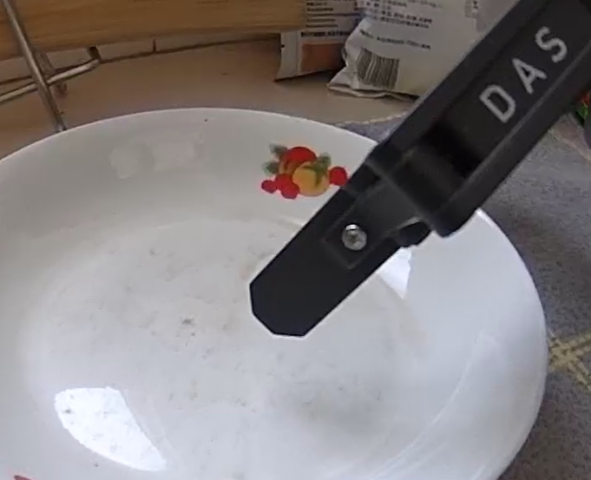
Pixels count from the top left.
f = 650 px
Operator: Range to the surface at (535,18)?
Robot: 10.4 centimeters
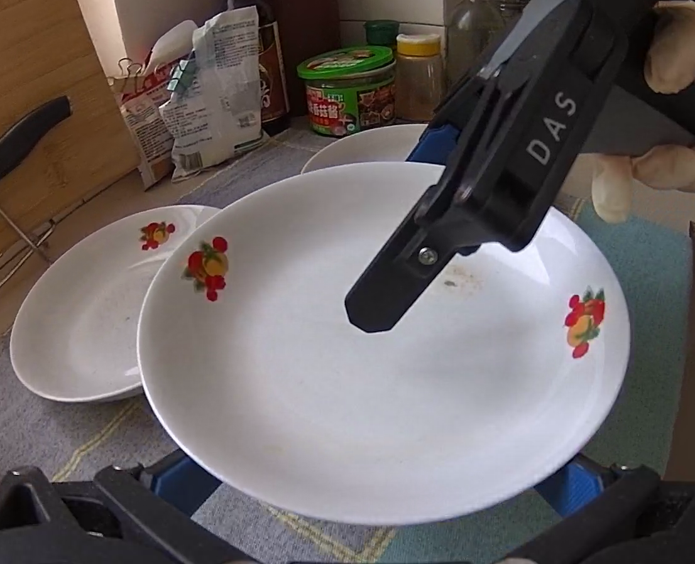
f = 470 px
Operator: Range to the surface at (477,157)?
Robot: 10.8 centimeters
